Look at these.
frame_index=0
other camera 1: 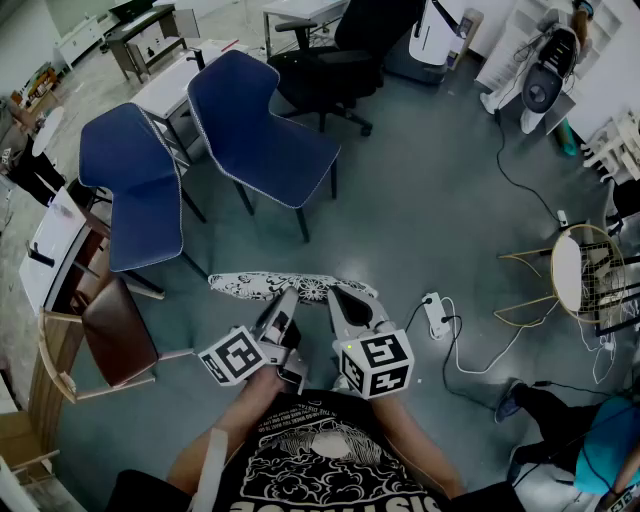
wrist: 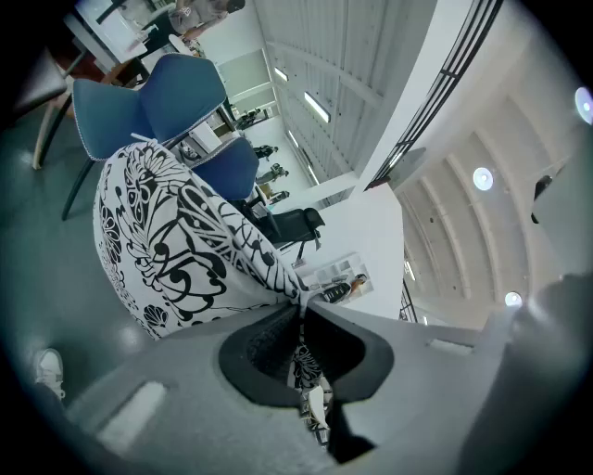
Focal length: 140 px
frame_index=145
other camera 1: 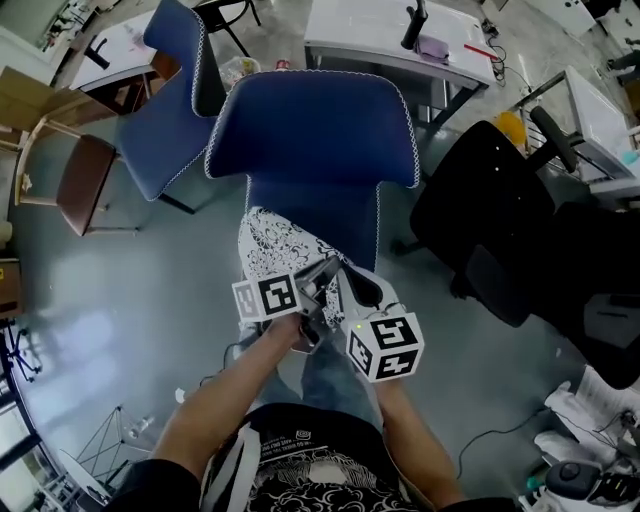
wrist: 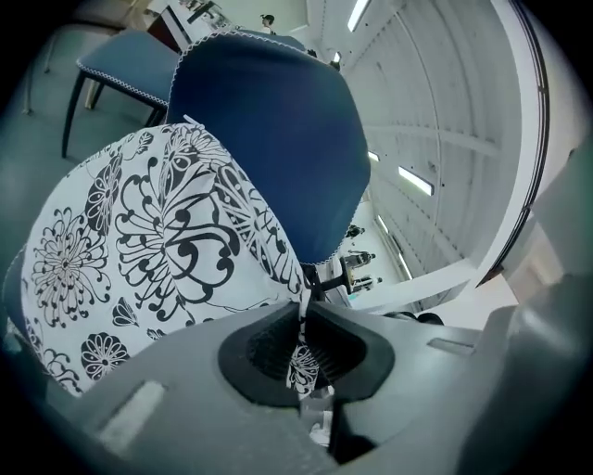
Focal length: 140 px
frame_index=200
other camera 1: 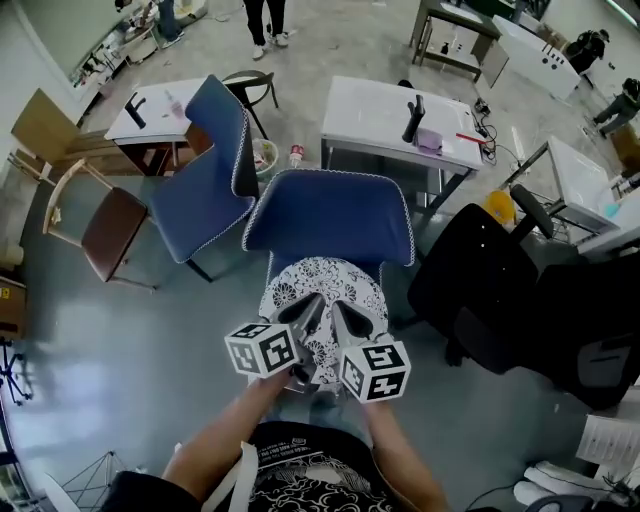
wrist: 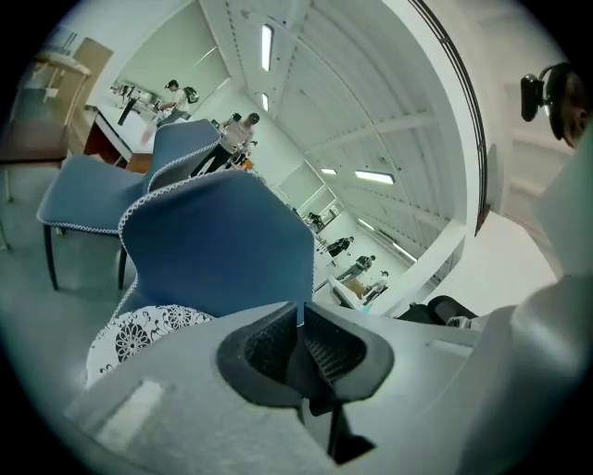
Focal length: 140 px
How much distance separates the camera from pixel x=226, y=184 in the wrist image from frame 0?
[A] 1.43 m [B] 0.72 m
B
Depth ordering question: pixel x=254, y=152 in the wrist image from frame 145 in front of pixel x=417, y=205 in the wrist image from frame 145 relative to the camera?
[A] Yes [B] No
A
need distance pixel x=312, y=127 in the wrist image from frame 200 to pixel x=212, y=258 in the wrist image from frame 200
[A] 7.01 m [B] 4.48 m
B
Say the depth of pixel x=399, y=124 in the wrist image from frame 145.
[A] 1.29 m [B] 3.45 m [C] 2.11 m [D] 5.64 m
C
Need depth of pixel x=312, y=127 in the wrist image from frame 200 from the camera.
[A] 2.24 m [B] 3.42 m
B
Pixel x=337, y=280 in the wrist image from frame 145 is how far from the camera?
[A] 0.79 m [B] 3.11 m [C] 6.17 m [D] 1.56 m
A
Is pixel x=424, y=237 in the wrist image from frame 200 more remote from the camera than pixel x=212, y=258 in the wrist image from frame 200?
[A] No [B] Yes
B
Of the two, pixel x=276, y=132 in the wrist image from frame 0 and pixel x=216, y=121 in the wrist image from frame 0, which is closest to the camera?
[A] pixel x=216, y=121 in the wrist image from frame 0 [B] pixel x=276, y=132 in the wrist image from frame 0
A
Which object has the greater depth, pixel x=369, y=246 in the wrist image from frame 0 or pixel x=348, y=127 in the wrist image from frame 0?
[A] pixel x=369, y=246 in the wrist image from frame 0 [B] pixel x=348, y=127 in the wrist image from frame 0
A
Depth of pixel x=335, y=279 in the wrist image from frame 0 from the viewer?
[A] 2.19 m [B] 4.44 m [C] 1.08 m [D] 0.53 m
A
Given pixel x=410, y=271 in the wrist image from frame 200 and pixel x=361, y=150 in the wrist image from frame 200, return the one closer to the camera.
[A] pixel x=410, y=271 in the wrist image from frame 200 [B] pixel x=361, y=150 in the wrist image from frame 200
A
